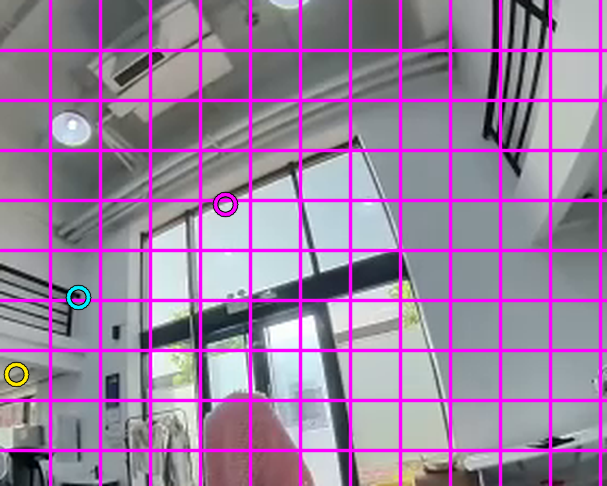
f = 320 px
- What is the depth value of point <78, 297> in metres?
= 4.36
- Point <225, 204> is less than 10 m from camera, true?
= Yes.
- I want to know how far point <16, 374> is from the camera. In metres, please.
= 4.00
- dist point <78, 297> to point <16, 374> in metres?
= 1.96
